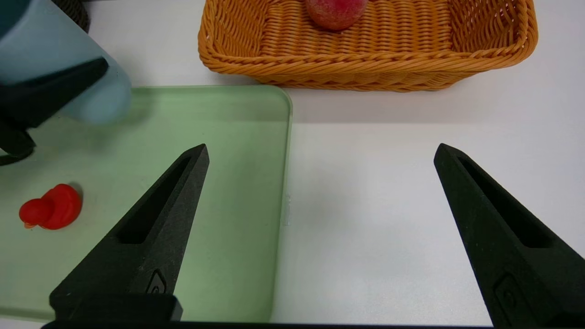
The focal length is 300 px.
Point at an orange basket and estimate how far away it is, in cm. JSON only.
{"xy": [365, 68], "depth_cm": 25.6}
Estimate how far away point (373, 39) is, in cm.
34.9
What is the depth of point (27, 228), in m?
0.336
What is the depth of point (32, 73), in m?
0.204
